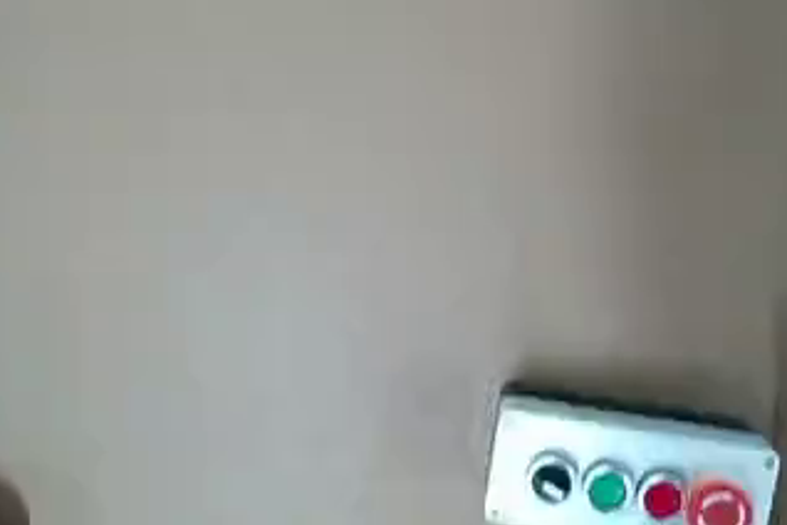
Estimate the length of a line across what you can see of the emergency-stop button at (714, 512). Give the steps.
Actual size ≈ 3.6 cm
Edges: (689, 512), (751, 512)
Size in the image = 751 − 689 = 62 px
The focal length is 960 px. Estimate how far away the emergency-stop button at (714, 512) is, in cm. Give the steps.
Distance = focal length × actual size / size in the image = 960 × 3.6 / 62 = 55.7 cm
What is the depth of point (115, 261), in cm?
63.3
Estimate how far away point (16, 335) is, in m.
0.639
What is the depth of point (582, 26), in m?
0.614
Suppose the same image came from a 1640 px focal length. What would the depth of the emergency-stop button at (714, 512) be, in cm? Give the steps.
Distance = focal length × actual size / size in the image = 1640 × 3.6 / 62 = 95.2 cm
